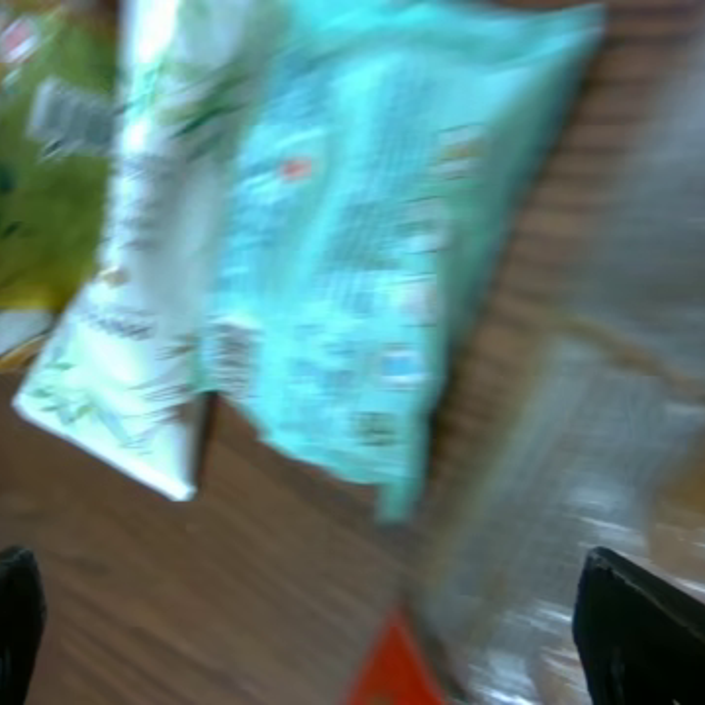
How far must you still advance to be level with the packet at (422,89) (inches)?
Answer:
3 inches.
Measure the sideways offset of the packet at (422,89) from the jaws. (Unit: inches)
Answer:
Right by 1 inch.
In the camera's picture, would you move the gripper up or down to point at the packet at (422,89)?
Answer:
Up.
